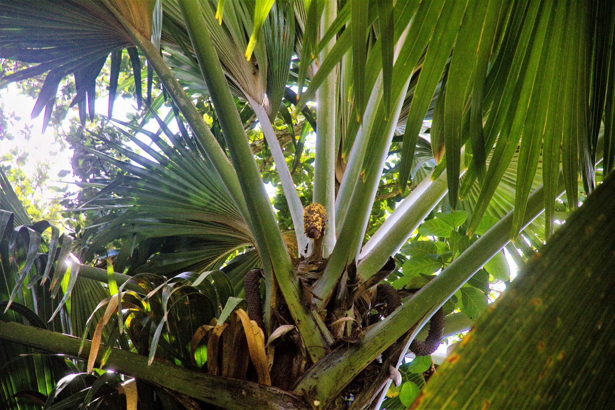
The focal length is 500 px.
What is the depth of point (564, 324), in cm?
60.8
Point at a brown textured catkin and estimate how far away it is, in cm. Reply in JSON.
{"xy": [433, 325], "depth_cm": 191.1}
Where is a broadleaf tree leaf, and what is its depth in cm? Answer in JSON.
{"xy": [420, 265], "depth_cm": 217.3}
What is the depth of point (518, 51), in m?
1.449
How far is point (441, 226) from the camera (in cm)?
220.2
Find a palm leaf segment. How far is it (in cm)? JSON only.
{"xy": [165, 209], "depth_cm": 234.8}
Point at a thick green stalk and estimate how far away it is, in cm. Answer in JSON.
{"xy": [412, 309], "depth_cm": 167.8}
